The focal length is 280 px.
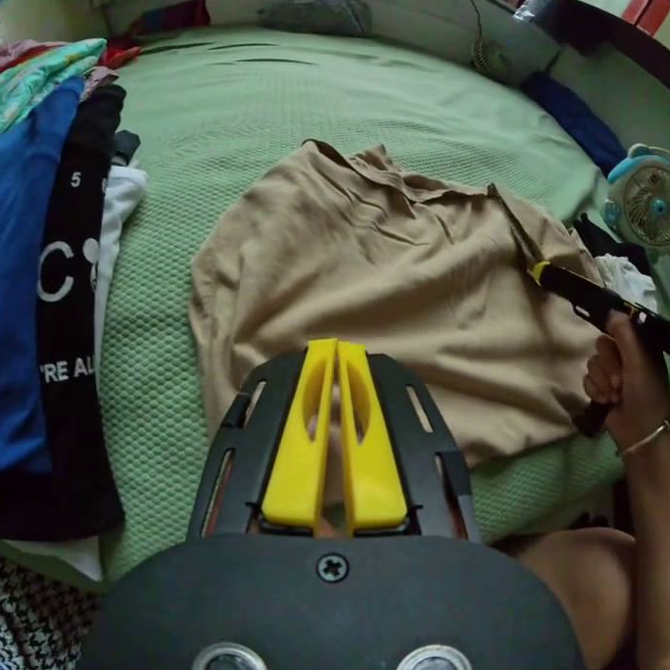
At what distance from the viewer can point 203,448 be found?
17.6 centimetres

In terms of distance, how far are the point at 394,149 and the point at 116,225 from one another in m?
0.34

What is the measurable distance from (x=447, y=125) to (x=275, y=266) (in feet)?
1.51

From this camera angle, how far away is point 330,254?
0.23m

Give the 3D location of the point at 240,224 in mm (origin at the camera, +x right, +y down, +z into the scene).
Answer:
(-80, -95, 220)

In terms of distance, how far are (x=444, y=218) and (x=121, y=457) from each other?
371 mm

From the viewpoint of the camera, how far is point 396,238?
0.25m

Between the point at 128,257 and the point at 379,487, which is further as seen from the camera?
the point at 128,257

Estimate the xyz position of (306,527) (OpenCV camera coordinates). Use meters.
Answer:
(-0.007, 0.048, 0.058)

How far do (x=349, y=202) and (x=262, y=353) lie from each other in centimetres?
15.6

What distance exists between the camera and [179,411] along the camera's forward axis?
0.18m

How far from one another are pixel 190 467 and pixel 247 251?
0.17 metres

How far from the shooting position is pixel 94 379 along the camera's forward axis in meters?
0.15

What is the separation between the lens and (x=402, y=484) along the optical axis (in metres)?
0.07

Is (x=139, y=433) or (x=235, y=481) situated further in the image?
(x=139, y=433)

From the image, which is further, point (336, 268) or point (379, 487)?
point (336, 268)

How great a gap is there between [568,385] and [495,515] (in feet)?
0.53

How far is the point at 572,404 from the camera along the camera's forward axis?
22.5 centimetres

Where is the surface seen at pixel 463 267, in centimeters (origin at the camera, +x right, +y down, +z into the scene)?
(12.5, -6.7, 24.9)

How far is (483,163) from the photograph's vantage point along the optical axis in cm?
37.0

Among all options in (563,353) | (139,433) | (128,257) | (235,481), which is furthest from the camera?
(563,353)

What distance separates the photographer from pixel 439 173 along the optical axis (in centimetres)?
32.9

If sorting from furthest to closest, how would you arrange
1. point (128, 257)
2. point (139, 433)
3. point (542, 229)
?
point (542, 229), point (128, 257), point (139, 433)
